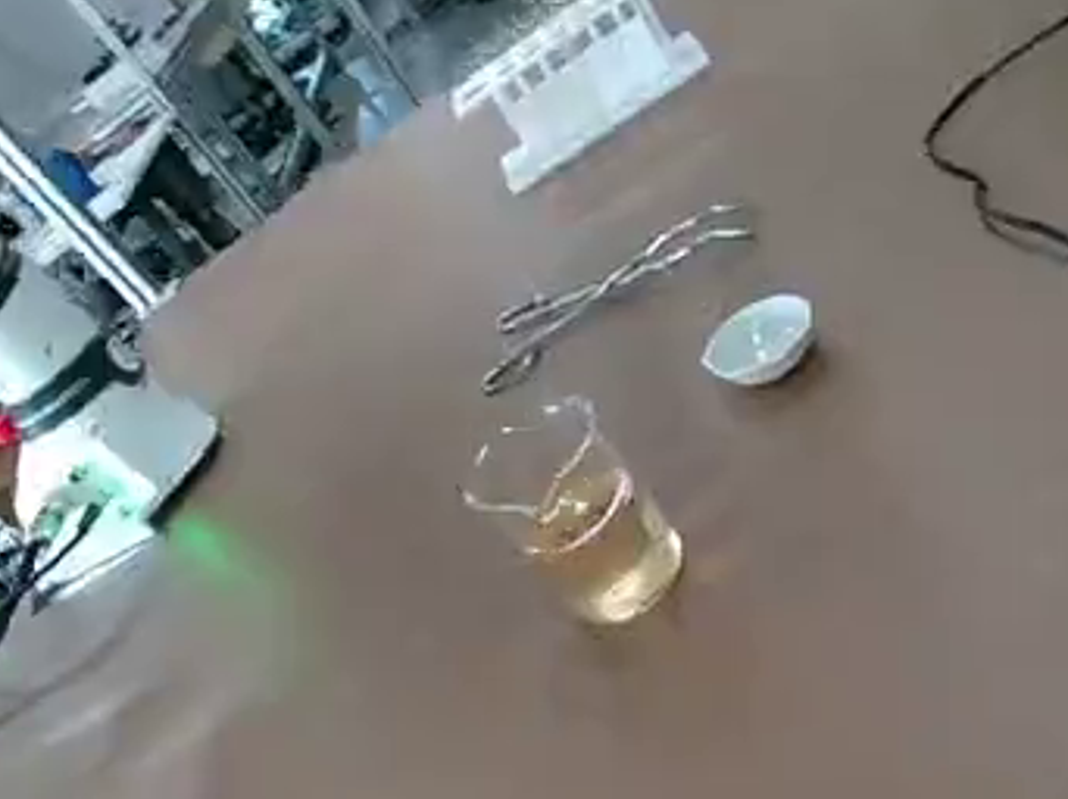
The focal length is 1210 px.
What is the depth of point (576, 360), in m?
0.860
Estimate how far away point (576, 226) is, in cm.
102.5
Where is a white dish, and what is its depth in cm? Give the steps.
Pixel: (760, 344)
Edges: (726, 380), (806, 300)
Span in pixels = √((806 - 726)² + (380 - 300)²) = 113 px
Physical span ≈ 6.5 cm
Depth = focal length · physical span / span in pixels = 1210 · 6.5 / 113 = 69.6 cm
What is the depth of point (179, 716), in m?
0.839
